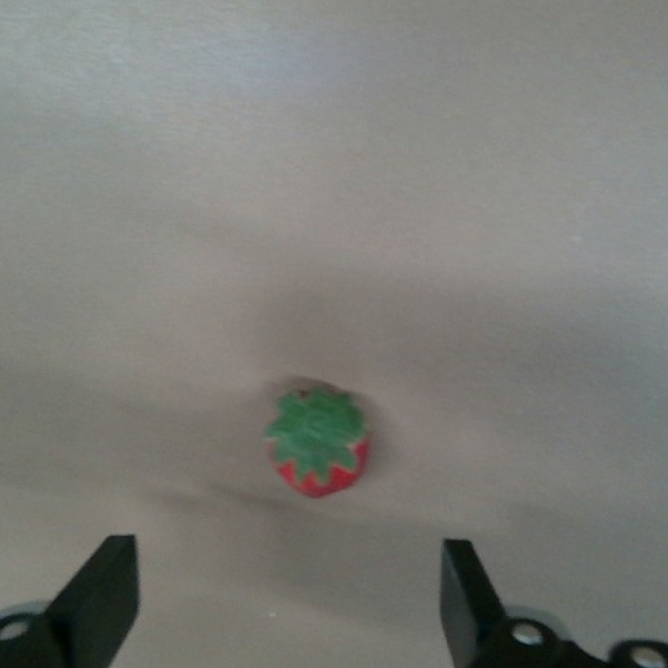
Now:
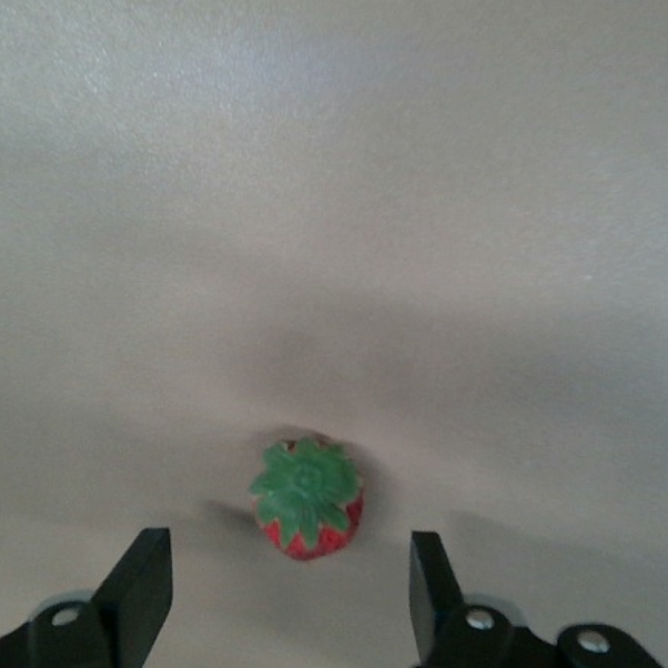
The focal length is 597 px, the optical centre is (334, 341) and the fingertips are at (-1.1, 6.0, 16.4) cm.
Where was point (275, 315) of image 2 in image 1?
[285, 275]
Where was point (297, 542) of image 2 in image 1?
[309, 480]
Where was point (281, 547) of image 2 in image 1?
[294, 484]
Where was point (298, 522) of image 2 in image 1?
[311, 462]
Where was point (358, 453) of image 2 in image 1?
[365, 401]
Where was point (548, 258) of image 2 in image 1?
[541, 221]
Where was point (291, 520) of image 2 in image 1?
[304, 460]
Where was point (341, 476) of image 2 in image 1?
[350, 420]
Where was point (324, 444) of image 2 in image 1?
[333, 392]
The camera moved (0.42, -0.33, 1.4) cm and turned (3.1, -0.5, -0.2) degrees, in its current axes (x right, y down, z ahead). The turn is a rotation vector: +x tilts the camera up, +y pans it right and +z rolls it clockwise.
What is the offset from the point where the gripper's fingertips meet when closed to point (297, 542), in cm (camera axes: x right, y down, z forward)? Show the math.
Same point in image 1: (309, 480)
Lens distortion: small
With the camera's turn undone = (309, 480) rotated by (-3.1, 0.5, 0.2) degrees = (313, 514)
Disparity in y = 514 - 542 = -28 px
Pixels from centre = 514 - 341 = 173 px
Depth = (focal length * move down - pixels from centre * move ahead) / disparity = (597 * (-0.33) - 173 * 1.4) / (-28) = (-197.01 - 242.2) / (-28) = -439.21 / (-28) = 15.7 cm
Right of the camera = (x - centre x) * depth / focal length = (297 - 334) * 15.7 / 597 = -1.0 cm
Down from the camera = (y - centre y) * depth / focal length = (542 - 341) * 15.7 / 597 = 5.3 cm
From the fingertips = (right, down, depth) - fingertips = (-1.0, 5.3, 15.7) - (-1.1, 6.0, 16.4) = (0.1, -0.7, -0.7) cm
If I closed now, would that point be between the fingertips? yes
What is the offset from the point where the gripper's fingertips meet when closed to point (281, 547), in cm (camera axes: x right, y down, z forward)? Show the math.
Same point in image 1: (294, 484)
Lens distortion: small
With the camera's turn undone = (294, 484) rotated by (-3.1, 0.5, 0.2) degrees = (298, 518)
Disparity in y = 518 - 547 = -29 px
Pixels from centre = 518 - 341 = 177 px
Depth = (focal length * move down - pixels from centre * move ahead) / disparity = (597 * (-0.33) - 177 * 1.4) / (-29) = (-197.01 - 247.8) / (-29) = -444.81 / (-29) = 15.3 cm
Right of the camera = (x - centre x) * depth / focal length = (281 - 334) * 15.3 / 597 = -1.4 cm
Down from the camera = (y - centre y) * depth / focal length = (547 - 341) * 15.3 / 597 = 5.3 cm
From the fingertips = (right, down, depth) - fingertips = (-1.4, 5.3, 15.3) - (-1.1, 6.0, 16.4) = (-0.3, -0.7, -1.1) cm
If I closed now, would that point be between the fingertips? yes
